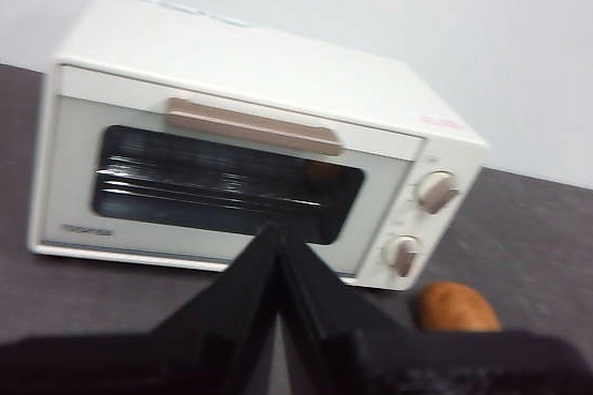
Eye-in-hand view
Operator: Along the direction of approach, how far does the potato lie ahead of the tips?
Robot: 269 mm
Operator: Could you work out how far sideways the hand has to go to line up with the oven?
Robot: Left by 24 mm
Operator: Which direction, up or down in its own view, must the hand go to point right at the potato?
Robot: Down
